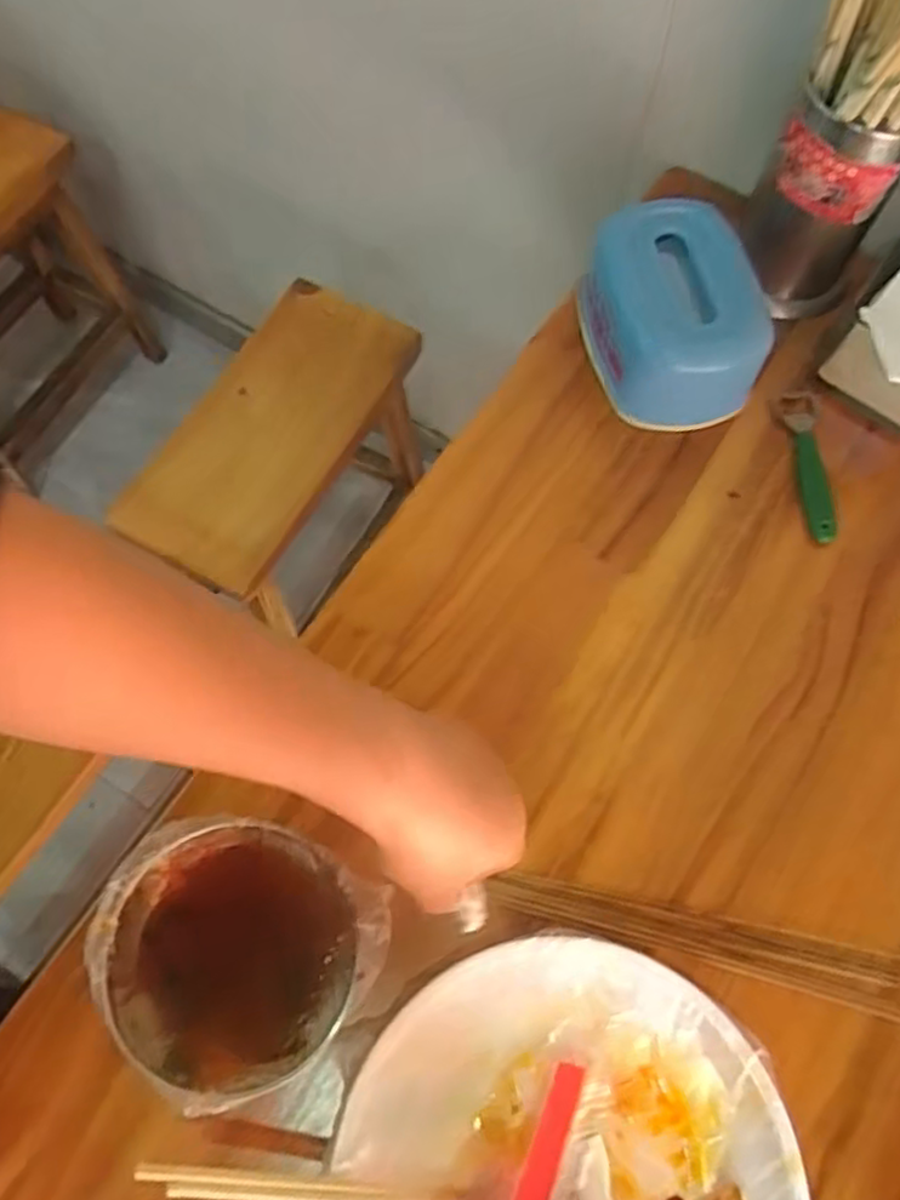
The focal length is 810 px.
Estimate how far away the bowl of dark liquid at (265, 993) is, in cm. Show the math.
Opposite edges: (83, 962), (385, 962)
Real size ≈ 17.5 cm
Size in the image = 385 - 83 = 302 px
Distance from the camera = focal length * real size / size in the image = 810 * 17.5 / 302 = 46.9 cm
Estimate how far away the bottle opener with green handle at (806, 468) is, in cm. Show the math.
Opposite edges: (793, 392), (824, 545)
Real size ≈ 12.3 cm
Size in the image = sqrt((824 - 793)^2 + (545 - 392)^2) = 156 px
Distance from the camera = focal length * real size / size in the image = 810 * 12.3 / 156 = 63.9 cm
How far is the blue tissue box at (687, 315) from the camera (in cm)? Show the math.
Opposite edges: (674, 198), (674, 432)
Real size ≈ 18.4 cm
Size in the image = 432 - 198 = 234 px
Distance from the camera = focal length * real size / size in the image = 810 * 18.4 / 234 = 63.7 cm
